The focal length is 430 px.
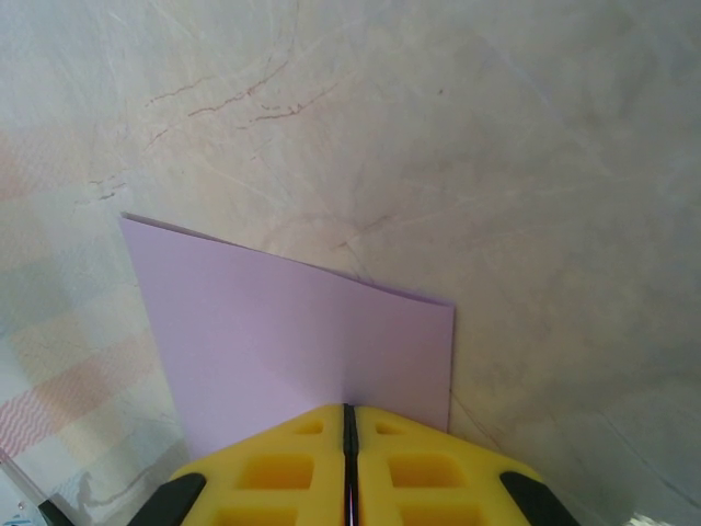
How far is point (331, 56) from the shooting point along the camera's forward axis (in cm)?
6.3

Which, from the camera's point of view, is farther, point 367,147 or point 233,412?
point 233,412

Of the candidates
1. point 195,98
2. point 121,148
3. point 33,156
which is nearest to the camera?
point 195,98

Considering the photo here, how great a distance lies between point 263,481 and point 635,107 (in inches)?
2.89

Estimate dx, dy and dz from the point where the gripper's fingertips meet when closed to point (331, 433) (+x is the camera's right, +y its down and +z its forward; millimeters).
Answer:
(-4, -6, -18)

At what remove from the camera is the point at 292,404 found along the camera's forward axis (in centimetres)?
10.5

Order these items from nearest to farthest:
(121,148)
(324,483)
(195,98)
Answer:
(324,483), (195,98), (121,148)

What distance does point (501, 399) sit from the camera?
69 millimetres

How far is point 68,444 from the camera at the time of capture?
11.08 inches

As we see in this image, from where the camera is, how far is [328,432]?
0.249 feet

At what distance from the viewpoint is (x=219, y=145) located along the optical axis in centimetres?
8.4

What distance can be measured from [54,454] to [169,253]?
315mm

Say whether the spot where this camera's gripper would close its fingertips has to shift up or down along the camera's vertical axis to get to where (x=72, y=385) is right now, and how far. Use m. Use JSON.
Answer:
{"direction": "down", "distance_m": 0.027}

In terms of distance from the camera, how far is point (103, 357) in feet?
0.572

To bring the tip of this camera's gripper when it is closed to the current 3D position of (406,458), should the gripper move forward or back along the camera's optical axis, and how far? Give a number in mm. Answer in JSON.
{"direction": "back", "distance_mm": 23}

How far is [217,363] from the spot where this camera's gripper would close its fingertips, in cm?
4.6

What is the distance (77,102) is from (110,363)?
10.6cm

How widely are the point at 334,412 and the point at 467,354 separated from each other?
0.098ft

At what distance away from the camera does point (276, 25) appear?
6.6cm

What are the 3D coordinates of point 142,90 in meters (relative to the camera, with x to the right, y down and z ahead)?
(-0.043, -0.037, 0.092)

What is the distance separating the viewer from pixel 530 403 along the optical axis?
0.066m

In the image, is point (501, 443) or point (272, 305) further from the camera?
point (272, 305)

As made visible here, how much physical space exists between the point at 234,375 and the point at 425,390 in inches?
2.33

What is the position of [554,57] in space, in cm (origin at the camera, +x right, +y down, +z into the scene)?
(2.3, -2.3, 4.7)

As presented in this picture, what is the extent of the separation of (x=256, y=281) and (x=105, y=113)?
0.057 meters

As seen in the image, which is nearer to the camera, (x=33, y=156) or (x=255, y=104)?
(x=255, y=104)

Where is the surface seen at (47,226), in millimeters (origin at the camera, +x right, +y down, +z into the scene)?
(-107, -14, 154)
